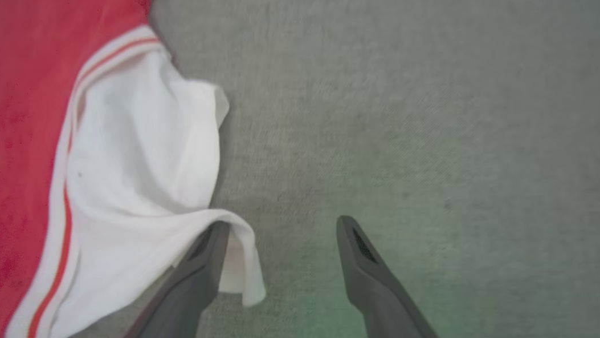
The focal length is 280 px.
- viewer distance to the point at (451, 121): 17.3 centimetres
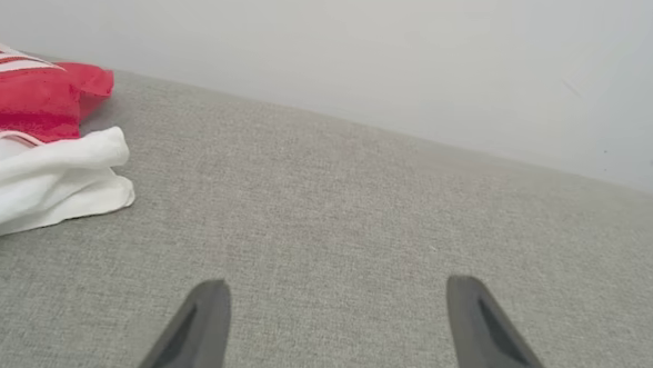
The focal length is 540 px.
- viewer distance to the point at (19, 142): 26.3 centimetres
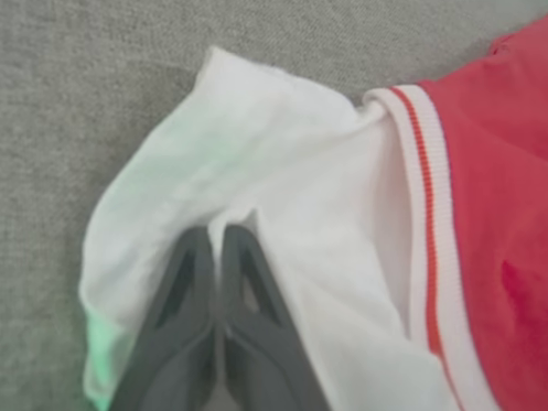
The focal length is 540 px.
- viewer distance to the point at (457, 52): 21.0 centimetres
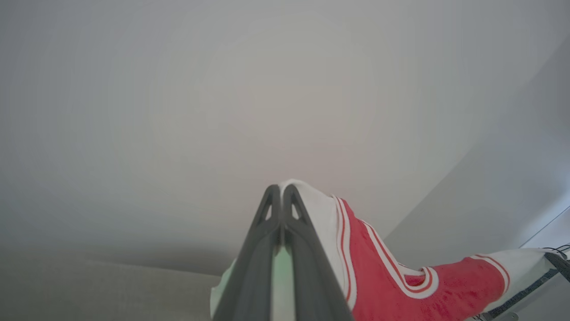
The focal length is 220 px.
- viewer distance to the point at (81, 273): 19.1 centimetres
